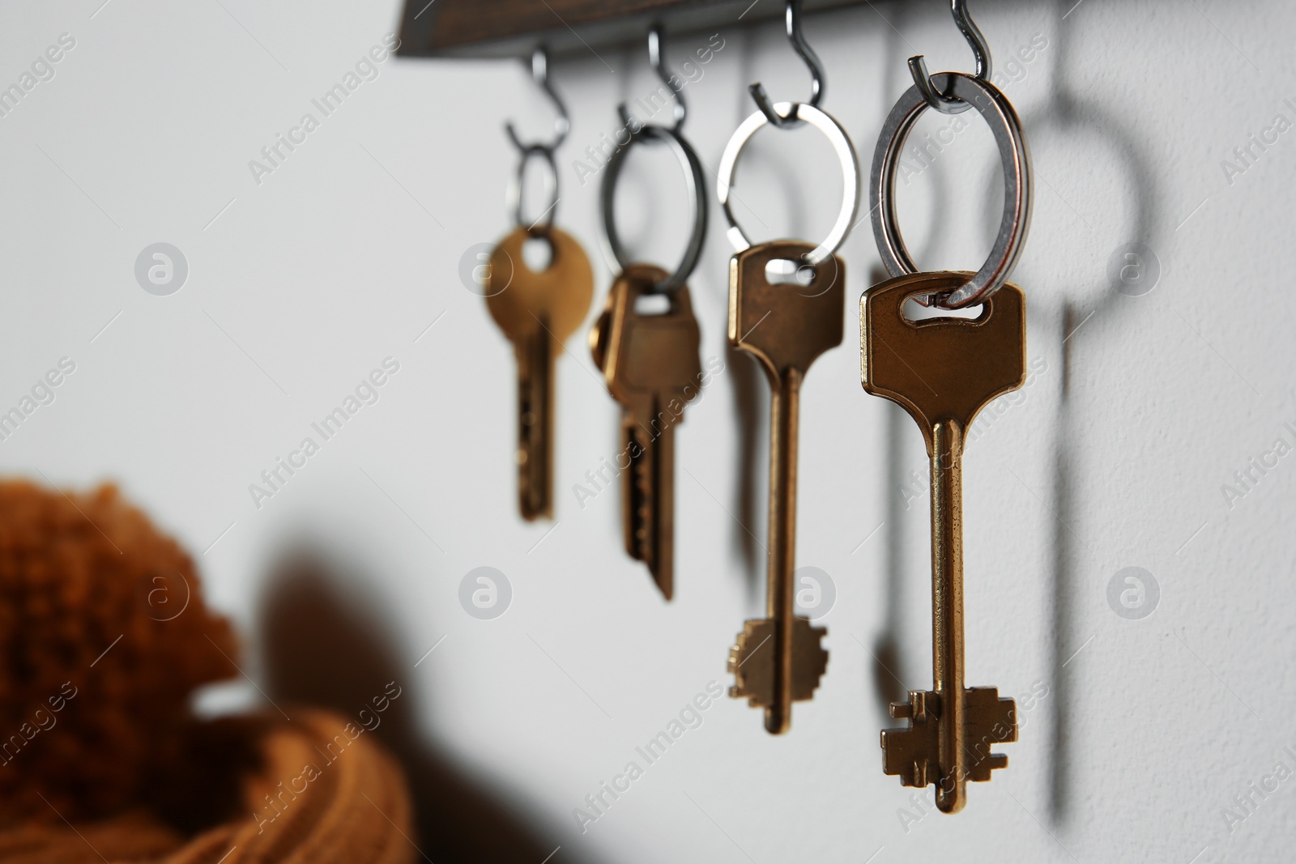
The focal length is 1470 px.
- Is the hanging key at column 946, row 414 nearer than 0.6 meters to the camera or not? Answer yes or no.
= yes
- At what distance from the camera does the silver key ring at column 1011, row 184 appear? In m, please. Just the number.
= 0.251
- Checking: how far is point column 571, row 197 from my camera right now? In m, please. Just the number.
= 0.388
